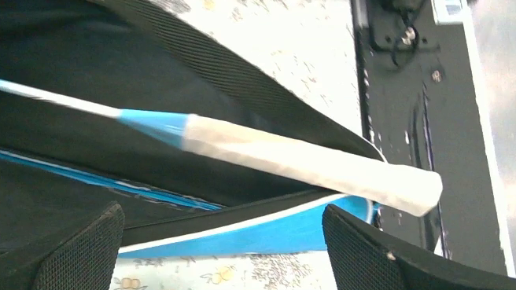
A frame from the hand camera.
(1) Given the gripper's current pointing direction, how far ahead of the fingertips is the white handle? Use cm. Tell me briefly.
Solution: Estimated 2.8 cm.
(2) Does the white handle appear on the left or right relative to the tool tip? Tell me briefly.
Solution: For the white handle, it's right.
